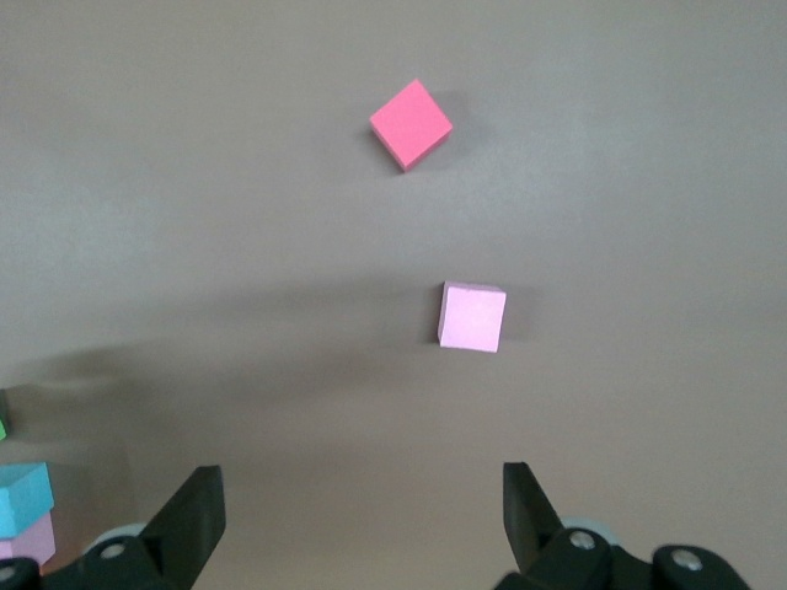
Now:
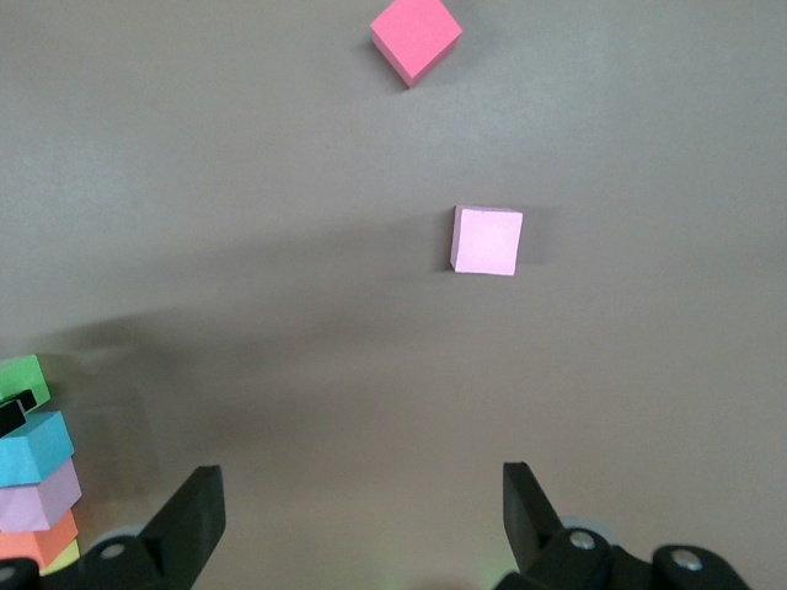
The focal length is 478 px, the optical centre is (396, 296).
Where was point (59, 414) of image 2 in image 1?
[43, 466]
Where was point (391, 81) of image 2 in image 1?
[388, 166]
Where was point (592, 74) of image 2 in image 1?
[573, 168]
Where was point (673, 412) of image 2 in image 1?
[657, 495]
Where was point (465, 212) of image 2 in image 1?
[451, 289]
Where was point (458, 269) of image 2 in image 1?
[443, 343]
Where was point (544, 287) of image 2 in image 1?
[527, 363]
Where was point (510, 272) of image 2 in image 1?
[494, 348]
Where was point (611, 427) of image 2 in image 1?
[594, 507]
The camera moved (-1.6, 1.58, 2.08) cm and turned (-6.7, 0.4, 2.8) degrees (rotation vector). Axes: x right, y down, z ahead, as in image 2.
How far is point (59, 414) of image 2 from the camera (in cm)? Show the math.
Match in image 1: (43, 466)
Lens distortion: small
Corrected for the turn = (43, 466) rotated by (6.7, -0.4, -2.8) degrees = (58, 422)
Disparity in y = 422 - 414 = 8 px, too small to triangulate
Depth ≈ 58.8 cm
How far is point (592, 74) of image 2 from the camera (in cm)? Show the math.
Match in image 1: (573, 168)
Lens distortion: small
Corrected for the turn = (573, 168) rotated by (6.7, -0.4, -2.8) degrees = (568, 97)
Disparity in x = 568 - 592 = -24 px
Pixels from centre = 568 - 396 = 172 px
Depth = (focal length × move right - pixels from centre × move ahead) / disparity = (478 × (-1.6) - 172 × 2.08) / (-24) = (-764.8 - 357.76) / (-24) = -1122.56 / (-24) = 46.8 cm
